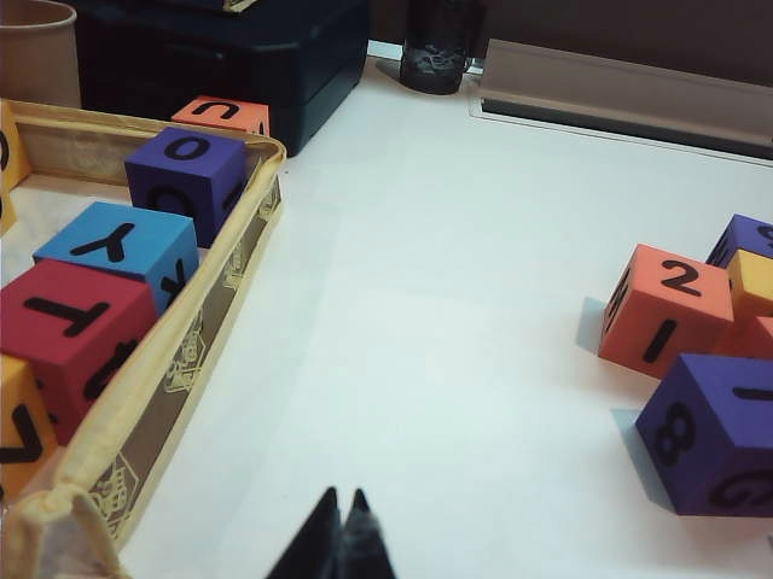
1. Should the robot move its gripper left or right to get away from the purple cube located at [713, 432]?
left
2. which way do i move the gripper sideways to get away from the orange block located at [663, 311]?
left
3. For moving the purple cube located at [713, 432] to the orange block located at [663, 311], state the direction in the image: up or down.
up
